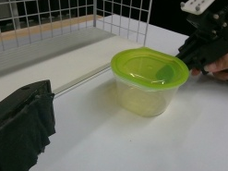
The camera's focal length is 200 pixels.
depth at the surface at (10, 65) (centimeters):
33
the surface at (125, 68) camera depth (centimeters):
29
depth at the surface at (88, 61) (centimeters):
36
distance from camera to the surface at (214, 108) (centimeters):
30
